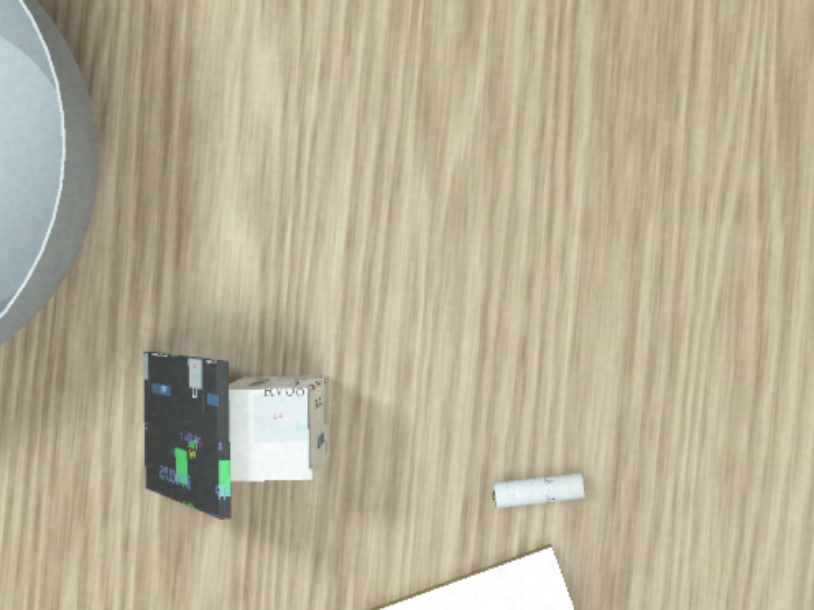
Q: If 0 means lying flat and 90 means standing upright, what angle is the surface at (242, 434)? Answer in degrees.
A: 0 deg
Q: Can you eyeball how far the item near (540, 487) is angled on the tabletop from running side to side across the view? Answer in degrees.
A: 7 deg
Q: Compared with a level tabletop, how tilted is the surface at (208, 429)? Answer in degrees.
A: 65 deg
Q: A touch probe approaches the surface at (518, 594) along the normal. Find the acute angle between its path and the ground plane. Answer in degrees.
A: 90 deg
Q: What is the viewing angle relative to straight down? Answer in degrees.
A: 2 deg
